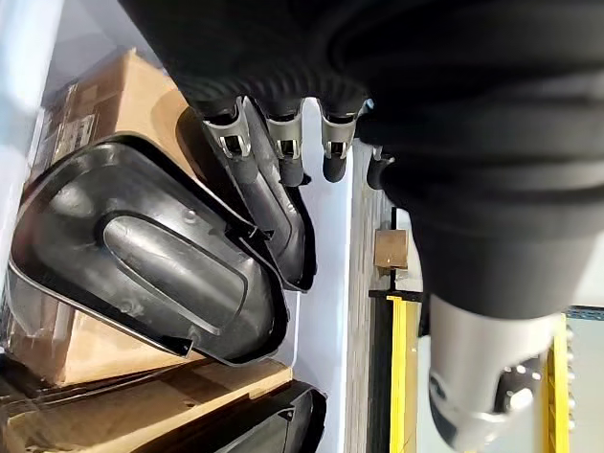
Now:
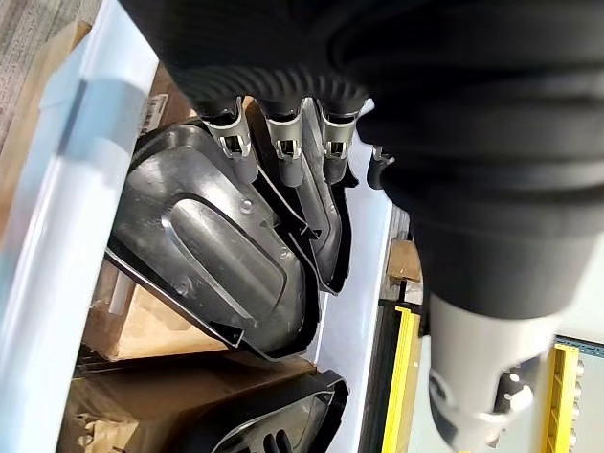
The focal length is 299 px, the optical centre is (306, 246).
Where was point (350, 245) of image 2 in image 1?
[314, 242]
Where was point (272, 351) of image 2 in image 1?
[238, 356]
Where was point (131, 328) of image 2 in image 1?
[76, 352]
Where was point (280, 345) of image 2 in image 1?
[249, 349]
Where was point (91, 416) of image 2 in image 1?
[39, 447]
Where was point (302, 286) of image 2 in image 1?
[266, 289]
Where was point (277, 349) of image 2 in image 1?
[245, 353]
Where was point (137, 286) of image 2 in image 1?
[76, 311]
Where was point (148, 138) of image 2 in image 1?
[64, 161]
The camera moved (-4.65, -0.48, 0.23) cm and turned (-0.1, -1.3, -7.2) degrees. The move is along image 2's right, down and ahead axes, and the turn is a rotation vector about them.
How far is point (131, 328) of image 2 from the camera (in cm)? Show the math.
Match in image 1: (76, 352)
Lens distortion: small
Corrected for the turn = (76, 352) rotated by (0.1, 1.3, 7.2) degrees = (76, 321)
Parallax in x = 76 - 131 = -55 px
Pixels from centre = 76 - 306 = -230 px
Depth = (focal length * move right - pixels from centre * move ahead) / parallax = (299 * (-4.65) - (-230) * 0.23) / (-55) = (-1390.35 - (-52.9)) / (-55) = -1337.45 / (-55) = 24.3 cm
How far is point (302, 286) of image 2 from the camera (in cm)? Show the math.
Match in image 1: (266, 289)
Lens distortion: small
Corrected for the turn = (266, 289) rotated by (0.1, 1.3, 7.2) degrees = (268, 283)
Parallax in x = 268 - 302 = -34 px
Pixels from centre = 268 - 306 = -38 px
Depth = (focal length * move right - pixels from centre * move ahead) / parallax = (299 * (-4.65) - (-38) * 0.23) / (-34) = (-1390.35 - (-8.74)) / (-34) = -1381.61 / (-34) = 40.6 cm
